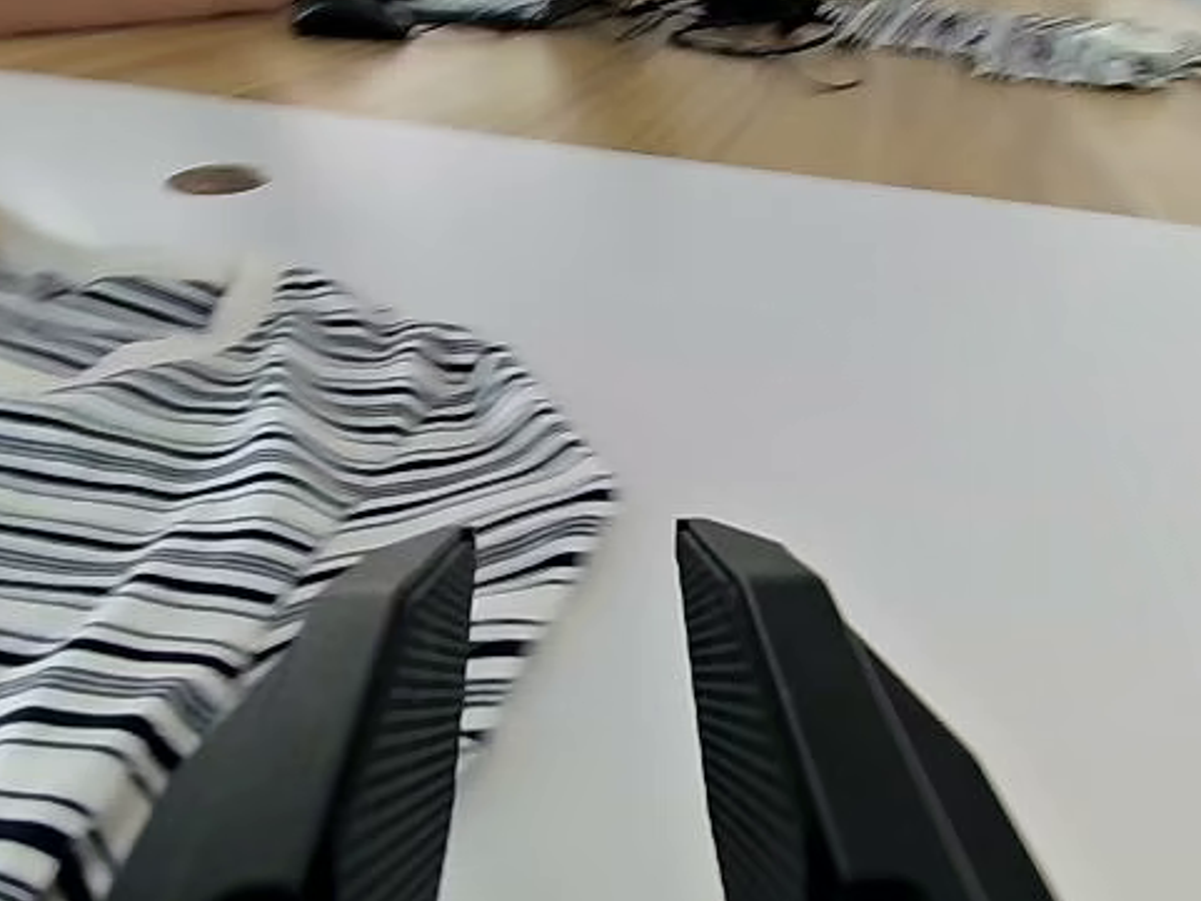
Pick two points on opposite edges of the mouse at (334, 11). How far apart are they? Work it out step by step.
True size ≈ 7.9 cm
Edge pixels: (293, 11), (393, 11)
Size in pixels = 393 - 293 = 100 px
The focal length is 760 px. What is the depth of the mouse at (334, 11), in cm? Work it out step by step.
Depth = focal length · true size / size in pixels = 760 · 7.9 / 100 = 60.0 cm
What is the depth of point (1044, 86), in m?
0.547
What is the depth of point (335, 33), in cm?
62.0
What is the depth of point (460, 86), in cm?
50.9
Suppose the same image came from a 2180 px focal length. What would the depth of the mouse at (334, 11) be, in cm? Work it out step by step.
Depth = focal length · true size / size in pixels = 2180 · 7.9 / 100 = 172.2 cm
